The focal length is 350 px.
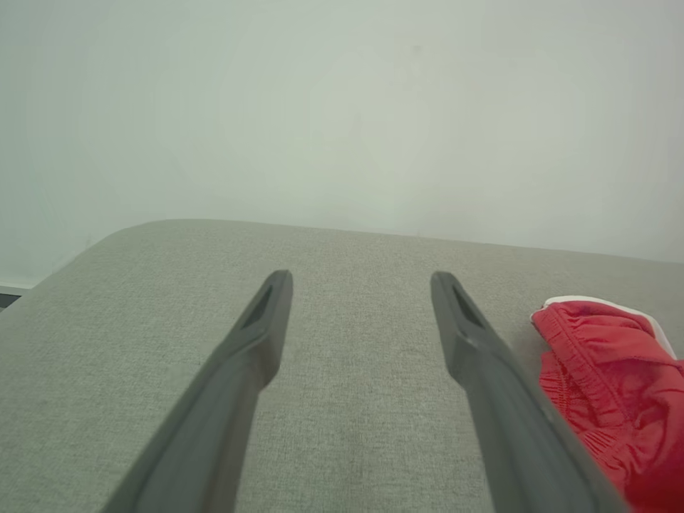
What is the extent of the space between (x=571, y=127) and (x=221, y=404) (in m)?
0.721

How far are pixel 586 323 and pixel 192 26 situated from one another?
650 millimetres

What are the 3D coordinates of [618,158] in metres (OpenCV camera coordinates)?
(0.504, -0.180, 0.611)

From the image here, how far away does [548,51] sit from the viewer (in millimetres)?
546

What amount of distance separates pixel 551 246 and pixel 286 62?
0.605 m

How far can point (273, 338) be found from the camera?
88 mm

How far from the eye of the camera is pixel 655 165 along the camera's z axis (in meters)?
0.613

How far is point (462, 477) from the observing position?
190 mm

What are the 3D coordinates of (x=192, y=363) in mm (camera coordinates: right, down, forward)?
(-109, 78, 248)

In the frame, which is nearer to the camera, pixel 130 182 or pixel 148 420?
pixel 148 420

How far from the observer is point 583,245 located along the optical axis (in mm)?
684

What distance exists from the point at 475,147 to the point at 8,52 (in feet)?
2.624

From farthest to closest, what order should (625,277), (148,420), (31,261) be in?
1. (31,261)
2. (625,277)
3. (148,420)

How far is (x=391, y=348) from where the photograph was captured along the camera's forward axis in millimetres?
272

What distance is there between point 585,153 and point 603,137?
0.126ft

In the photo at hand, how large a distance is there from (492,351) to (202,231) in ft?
1.445

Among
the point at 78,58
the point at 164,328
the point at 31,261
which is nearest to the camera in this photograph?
the point at 164,328

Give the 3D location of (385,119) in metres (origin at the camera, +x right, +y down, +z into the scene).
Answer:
(0.074, -0.234, 0.596)

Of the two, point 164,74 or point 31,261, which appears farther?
point 31,261

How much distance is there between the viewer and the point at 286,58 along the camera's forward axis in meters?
0.560

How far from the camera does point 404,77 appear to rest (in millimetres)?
569

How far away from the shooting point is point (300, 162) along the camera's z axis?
2.062 ft

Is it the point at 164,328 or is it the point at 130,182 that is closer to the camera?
the point at 164,328
